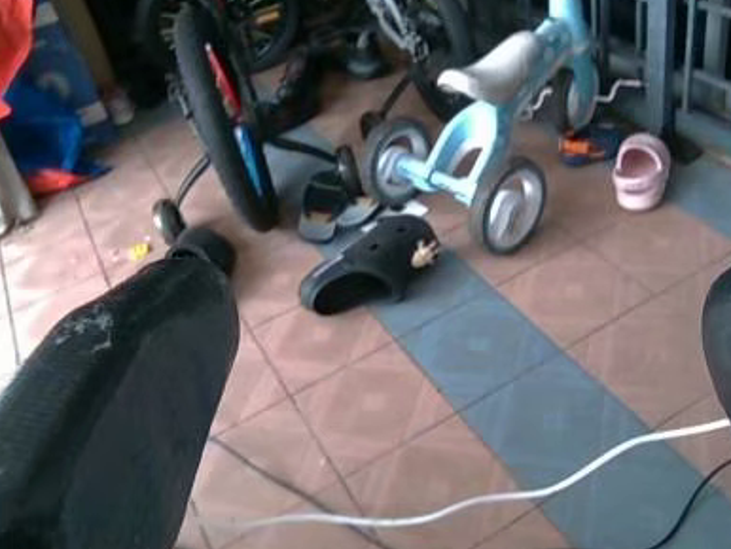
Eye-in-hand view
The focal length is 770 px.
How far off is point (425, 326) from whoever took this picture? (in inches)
51.2 in
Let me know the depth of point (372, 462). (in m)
1.121 m
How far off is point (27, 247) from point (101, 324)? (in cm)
185.0 cm
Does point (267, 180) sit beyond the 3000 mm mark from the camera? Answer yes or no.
No
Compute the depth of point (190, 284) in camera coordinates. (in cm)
8.9 cm
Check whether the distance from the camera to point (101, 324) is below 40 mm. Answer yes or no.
No
